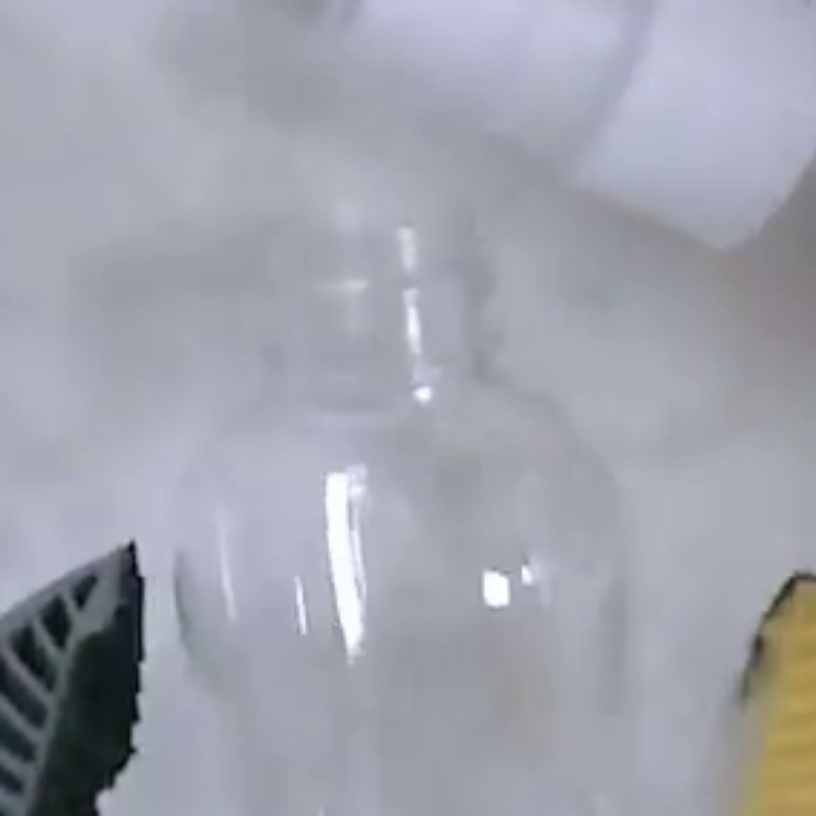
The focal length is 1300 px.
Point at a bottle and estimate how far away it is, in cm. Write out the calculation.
Location: (402, 549)
Endpoints: (188, 651), (624, 651)
Span in pixels = 624 − 188 = 436 px
Actual span ≈ 5.0 cm
Distance from the camera = focal length × actual span / span in pixels = 1300 × 5.0 / 436 = 14.9 cm
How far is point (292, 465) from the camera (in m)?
0.138
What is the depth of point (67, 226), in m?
0.135
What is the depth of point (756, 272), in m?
0.139
